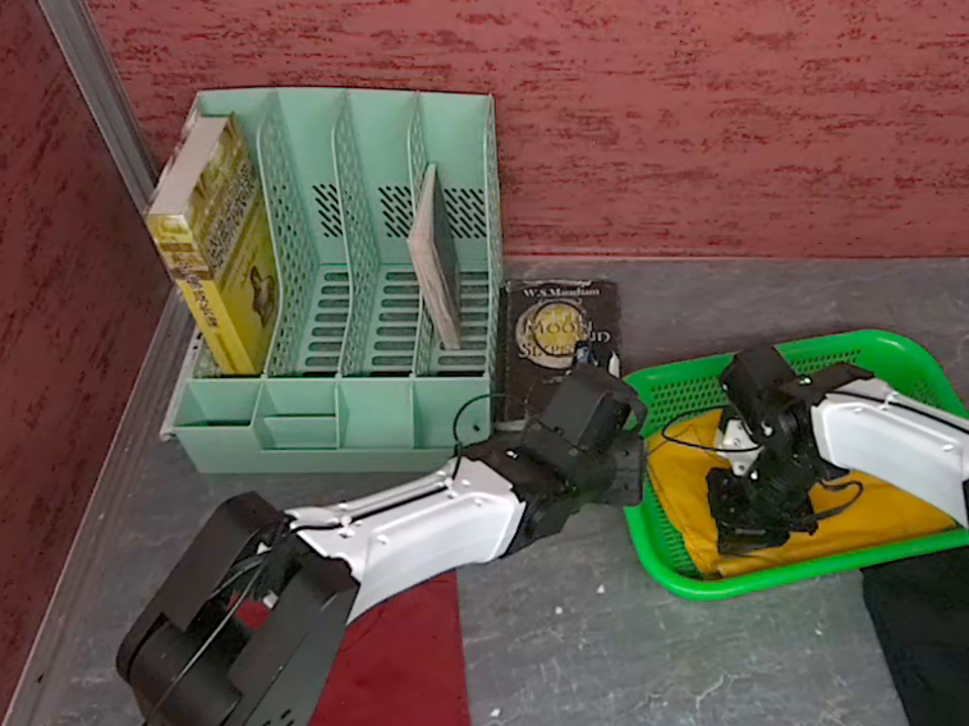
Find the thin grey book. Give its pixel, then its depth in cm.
(431, 239), 99.9 cm
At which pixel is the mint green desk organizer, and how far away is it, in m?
(358, 380), 1.004 m
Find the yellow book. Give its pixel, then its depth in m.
(210, 231), 0.949 m
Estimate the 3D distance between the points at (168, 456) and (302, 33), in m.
0.490
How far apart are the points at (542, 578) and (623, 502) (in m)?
0.167
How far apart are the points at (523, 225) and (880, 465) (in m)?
0.681
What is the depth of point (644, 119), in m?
1.093
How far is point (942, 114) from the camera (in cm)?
109.6
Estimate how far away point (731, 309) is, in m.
1.192
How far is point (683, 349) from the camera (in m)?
1.148
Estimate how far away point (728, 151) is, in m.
1.134
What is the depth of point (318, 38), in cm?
101.8
